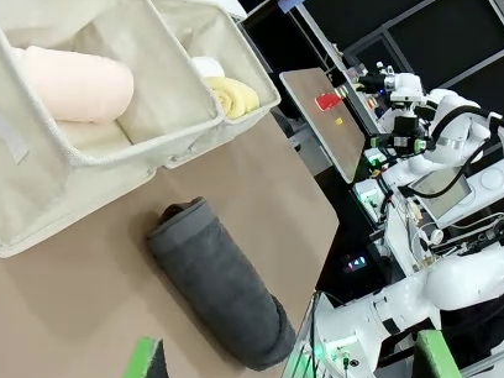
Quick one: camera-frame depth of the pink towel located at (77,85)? about 43.9 cm
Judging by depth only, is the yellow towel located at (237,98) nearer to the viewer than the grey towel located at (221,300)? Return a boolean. false
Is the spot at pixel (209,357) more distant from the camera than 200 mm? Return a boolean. true
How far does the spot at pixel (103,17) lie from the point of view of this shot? about 52.1 cm
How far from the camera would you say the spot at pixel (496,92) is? about 403.0 cm
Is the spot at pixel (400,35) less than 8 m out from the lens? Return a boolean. true
